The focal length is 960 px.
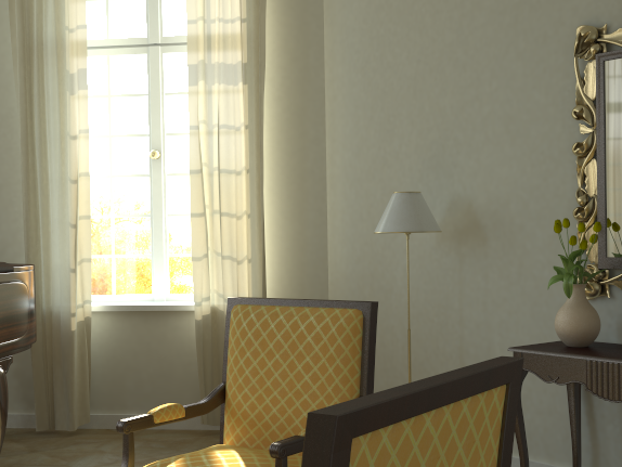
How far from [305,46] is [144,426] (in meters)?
3.72

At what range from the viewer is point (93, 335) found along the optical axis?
21.8 ft

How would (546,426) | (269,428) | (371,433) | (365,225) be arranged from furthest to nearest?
(365,225) → (546,426) → (269,428) → (371,433)

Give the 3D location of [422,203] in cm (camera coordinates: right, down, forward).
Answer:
(61, -17, 532)

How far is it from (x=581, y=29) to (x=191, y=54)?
8.76ft

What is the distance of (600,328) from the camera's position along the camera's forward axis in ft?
15.6

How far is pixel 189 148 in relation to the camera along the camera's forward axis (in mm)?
6892

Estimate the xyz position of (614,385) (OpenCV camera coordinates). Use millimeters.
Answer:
(1294, 646, 4092)

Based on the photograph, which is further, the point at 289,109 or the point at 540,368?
the point at 289,109

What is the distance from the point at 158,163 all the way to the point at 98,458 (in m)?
2.20

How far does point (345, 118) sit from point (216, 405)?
121 inches

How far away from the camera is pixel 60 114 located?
646 cm

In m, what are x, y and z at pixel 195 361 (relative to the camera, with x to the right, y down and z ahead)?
(-0.79, 0.88, 6.57)

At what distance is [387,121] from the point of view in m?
5.97

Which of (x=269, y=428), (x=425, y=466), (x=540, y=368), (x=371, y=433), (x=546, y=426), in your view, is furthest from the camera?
(x=546, y=426)

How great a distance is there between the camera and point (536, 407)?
5.08 meters

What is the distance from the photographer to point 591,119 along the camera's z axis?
186 inches

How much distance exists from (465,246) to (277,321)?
2223 millimetres

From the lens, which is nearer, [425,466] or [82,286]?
[425,466]

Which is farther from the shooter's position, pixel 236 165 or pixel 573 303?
pixel 236 165

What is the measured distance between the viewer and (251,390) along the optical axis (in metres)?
3.53

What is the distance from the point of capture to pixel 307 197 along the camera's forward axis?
21.2ft

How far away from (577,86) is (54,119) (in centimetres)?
349
